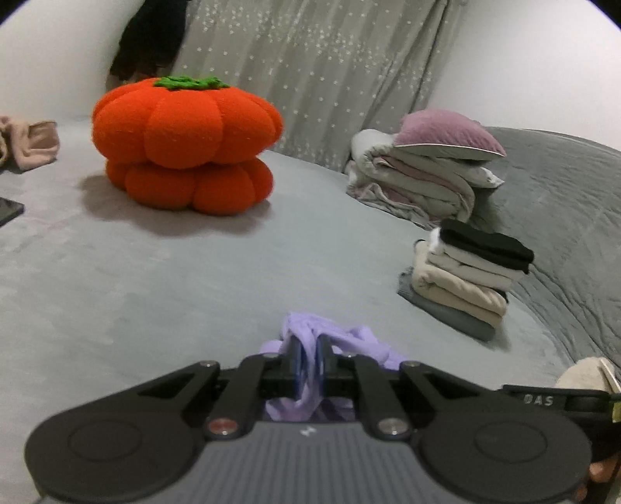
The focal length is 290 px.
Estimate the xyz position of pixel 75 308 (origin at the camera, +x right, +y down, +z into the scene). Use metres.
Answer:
(-0.229, 0.034, 0.217)

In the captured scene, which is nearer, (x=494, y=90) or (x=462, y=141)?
(x=462, y=141)

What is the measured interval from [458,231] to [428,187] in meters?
0.640

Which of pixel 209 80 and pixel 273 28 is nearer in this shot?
pixel 209 80

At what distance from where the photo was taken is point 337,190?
1.068 m

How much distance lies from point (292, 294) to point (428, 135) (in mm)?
804

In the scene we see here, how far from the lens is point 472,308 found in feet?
1.452

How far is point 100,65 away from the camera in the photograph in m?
1.378

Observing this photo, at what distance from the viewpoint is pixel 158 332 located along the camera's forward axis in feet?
0.799

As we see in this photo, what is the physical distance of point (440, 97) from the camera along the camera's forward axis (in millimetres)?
1862

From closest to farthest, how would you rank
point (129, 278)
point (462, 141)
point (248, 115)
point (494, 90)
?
point (129, 278) → point (248, 115) → point (462, 141) → point (494, 90)

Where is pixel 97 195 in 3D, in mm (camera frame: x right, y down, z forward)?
(-385, -144, 415)

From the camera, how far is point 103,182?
1.526ft

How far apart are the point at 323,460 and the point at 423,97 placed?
269.4cm

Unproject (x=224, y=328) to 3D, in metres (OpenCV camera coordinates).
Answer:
(-0.085, 0.055, 0.284)

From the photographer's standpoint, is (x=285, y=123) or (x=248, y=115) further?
(x=285, y=123)

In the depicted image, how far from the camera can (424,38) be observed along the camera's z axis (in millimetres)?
1718

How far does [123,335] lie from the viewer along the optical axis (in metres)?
0.222

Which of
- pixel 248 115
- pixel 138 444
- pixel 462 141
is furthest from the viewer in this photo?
pixel 462 141

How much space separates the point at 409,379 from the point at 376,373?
1.1 cm

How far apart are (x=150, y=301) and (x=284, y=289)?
6.85 inches

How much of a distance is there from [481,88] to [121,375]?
7.063ft

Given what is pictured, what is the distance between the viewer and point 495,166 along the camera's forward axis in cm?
106.0
